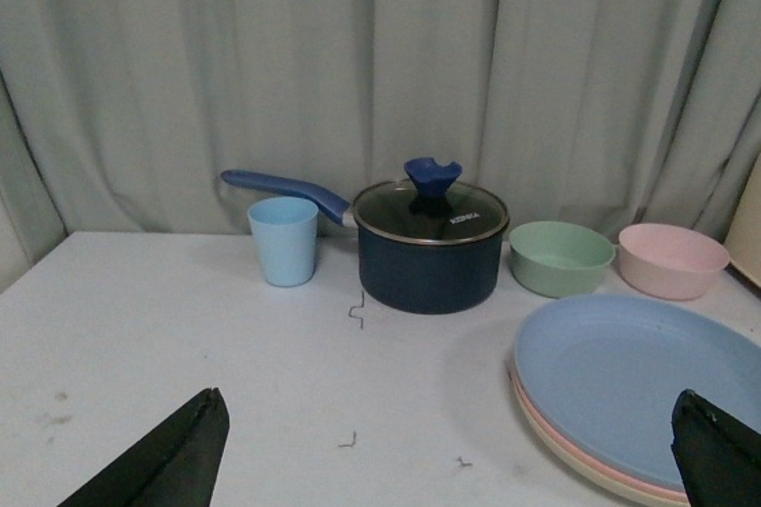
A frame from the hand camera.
1. What's the horizontal offset of the blue plate @ x=606, y=363 from the tool tip in this view (millimeters)? Leave out the unit. Count left as positive.
-187
2. The blue plate @ x=606, y=363: still ahead of the fingertips after they advance 700 millimeters in the direction they face? (yes/no)
No
